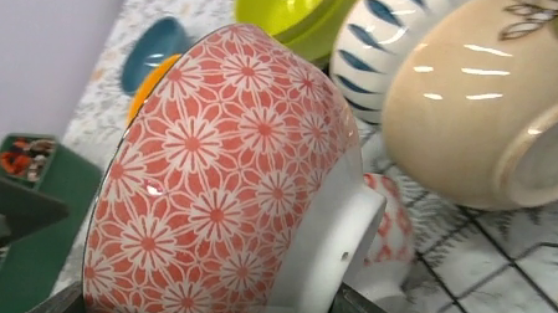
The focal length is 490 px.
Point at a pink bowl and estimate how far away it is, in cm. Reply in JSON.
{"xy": [206, 252], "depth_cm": 11.6}
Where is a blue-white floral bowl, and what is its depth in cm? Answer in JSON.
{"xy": [403, 5], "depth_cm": 26.4}
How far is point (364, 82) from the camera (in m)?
0.287
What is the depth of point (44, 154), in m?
0.692
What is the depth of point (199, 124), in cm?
11.4
